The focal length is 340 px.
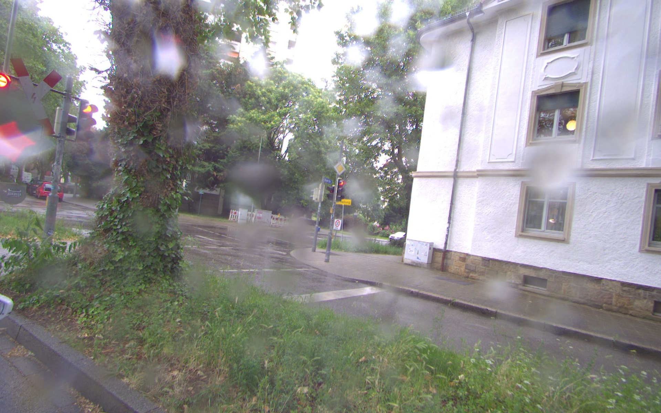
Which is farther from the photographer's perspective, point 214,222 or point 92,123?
point 214,222

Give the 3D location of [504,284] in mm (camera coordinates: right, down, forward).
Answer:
(5849, 2241, 11488)

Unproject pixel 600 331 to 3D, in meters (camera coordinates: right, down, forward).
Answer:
(5.54, 2.30, 7.02)

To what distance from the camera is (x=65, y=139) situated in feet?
22.6

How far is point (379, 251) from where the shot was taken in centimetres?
1908

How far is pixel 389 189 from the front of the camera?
71.3 ft

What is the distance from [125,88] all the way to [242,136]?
3279 cm

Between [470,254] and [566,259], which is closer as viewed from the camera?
[566,259]

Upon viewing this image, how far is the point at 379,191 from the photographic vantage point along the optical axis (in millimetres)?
23229

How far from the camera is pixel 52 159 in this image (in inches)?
263

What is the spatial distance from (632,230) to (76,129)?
13891 millimetres

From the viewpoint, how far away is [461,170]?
1340 cm

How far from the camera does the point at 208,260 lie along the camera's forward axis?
939cm

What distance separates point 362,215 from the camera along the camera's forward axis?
186ft

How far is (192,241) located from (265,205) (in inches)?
1385

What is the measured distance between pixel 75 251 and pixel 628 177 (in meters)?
14.2

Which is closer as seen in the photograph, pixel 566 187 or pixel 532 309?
pixel 532 309

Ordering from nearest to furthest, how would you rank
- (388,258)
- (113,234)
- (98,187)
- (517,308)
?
(113,234)
(517,308)
(388,258)
(98,187)

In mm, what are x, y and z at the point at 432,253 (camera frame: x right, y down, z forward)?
(4088, 1479, 13803)

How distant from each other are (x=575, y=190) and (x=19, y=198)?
1645 centimetres

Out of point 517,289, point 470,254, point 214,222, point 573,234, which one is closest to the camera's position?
point 573,234

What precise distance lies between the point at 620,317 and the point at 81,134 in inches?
529

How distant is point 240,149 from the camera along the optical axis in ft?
110
